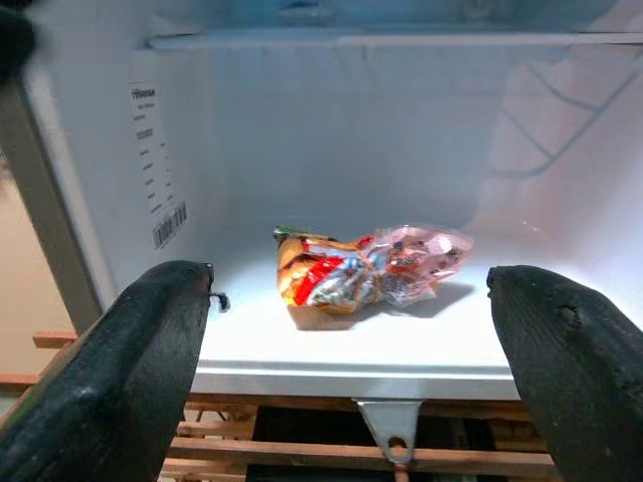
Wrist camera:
How far away does the spot at (328, 293) sit from the point where this was shot? Tell me briefly. It's 11.7 in away.
As seen in the photo, which lies farther from the camera: the packet near (367, 267) or the spot at (562, 349)? Tell me briefly. The packet near (367, 267) is the farther one.
I need the actual distance from the packet near (367, 267) to the spot at (562, 349), not the on-screen one. Tell me briefly. Straight line: 9.4 in.
What's the depth to the spot at (529, 140)? Tell me briefly. That's 15.3 in.
